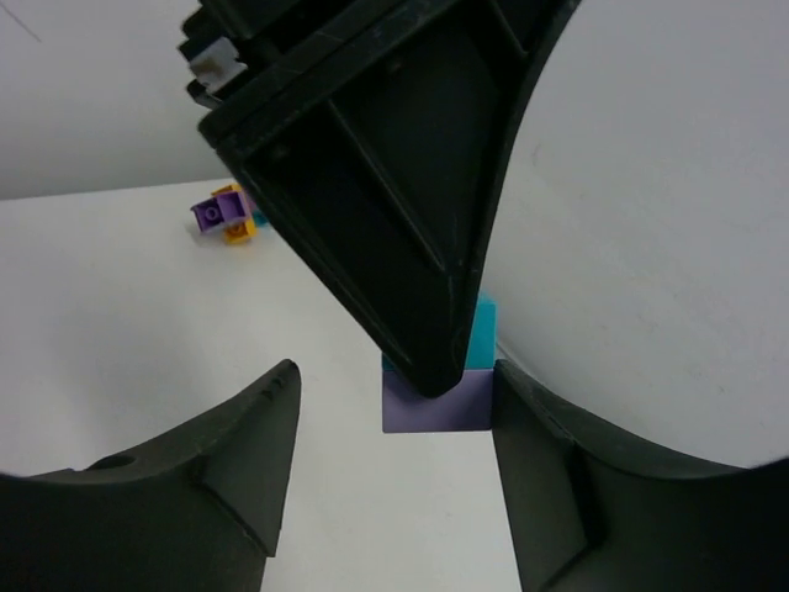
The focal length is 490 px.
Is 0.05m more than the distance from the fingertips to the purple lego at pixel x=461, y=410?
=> Yes
